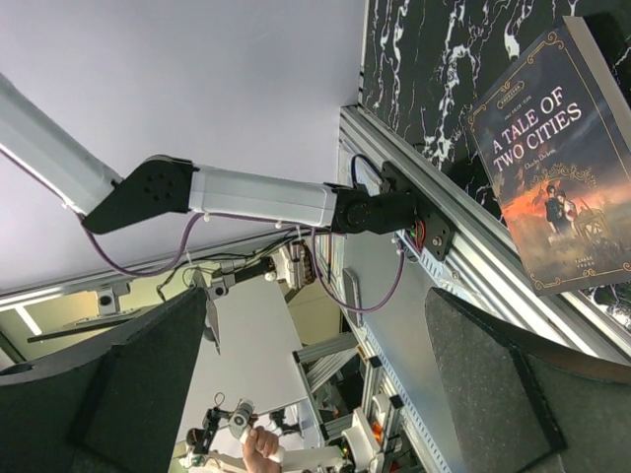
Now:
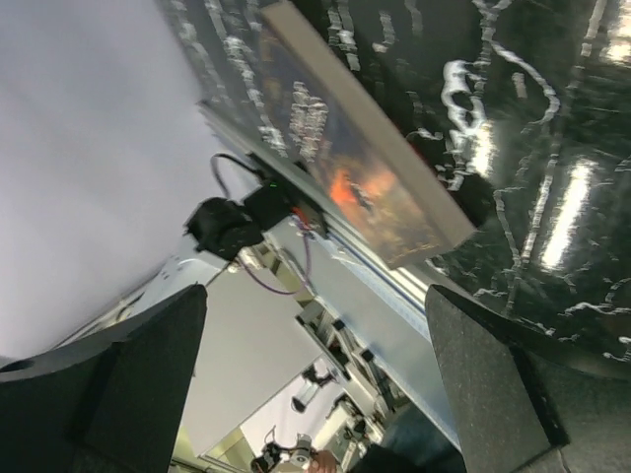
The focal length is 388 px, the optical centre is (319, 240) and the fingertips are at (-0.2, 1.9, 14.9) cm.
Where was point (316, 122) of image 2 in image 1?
[550, 130]
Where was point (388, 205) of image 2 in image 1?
[603, 220]
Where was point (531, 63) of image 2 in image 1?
out of view
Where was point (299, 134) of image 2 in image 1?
[507, 141]
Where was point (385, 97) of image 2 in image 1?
out of view
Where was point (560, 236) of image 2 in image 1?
out of view
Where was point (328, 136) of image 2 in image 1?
[556, 144]
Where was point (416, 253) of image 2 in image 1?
[607, 276]
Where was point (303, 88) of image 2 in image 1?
[559, 94]
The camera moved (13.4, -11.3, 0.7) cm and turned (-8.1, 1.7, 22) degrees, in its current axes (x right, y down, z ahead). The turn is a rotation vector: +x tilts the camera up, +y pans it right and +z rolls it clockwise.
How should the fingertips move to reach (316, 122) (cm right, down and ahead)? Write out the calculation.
Match in image 1: (550, 130)
Lens distortion: small
With the camera's turn undone = (550, 130) rotated by (8.1, -1.7, -22) degrees = (479, -11)
Parallax in x = 479 - 316 = 163 px
Pixels from centre = 479 - 319 = 160 px
Depth = (focal length * move right - pixels from centre * move ahead) / parallax = (388 * 13.4 - 160 * 0.7) / 163 = (5199.2 - 112) / 163 = 5087.2 / 163 = 31.2 cm
Right of the camera = (x - centre x) * depth / focal length = (316 - 319) * 31.2 / 388 = -0.2 cm
Down from the camera = (y - centre y) * depth / focal length = (122 - 240) * 31.2 / 388 = -9.5 cm
From the fingertips = (right, down, depth) - fingertips = (-0.2, -9.5, 31.2) - (-0.2, 1.9, 14.9) = (0.0, -11.4, 16.3) cm
Between the fingers? no
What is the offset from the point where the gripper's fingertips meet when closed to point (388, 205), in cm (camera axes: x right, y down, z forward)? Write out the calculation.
Match in image 1: (603, 220)
Lens distortion: small
With the camera's turn undone = (603, 220) rotated by (8.1, -1.7, -22) degrees = (557, 61)
Parallax in x = 557 - 388 = 169 px
Pixels from centre = 557 - 319 = 238 px
Depth = (focal length * move right - pixels from centre * move ahead) / parallax = (388 * 13.4 - 238 * 0.7) / 169 = (5199.2 - 166.6) / 169 = 5032.6 / 169 = 29.8 cm
Right of the camera = (x - centre x) * depth / focal length = (388 - 319) * 29.8 / 388 = 5.3 cm
Down from the camera = (y - centre y) * depth / focal length = (205 - 240) * 29.8 / 388 = -2.7 cm
From the fingertips = (right, down, depth) - fingertips = (5.3, -2.7, 29.8) - (-0.2, 1.9, 14.9) = (5.5, -4.6, 14.9) cm
Between the fingers? no
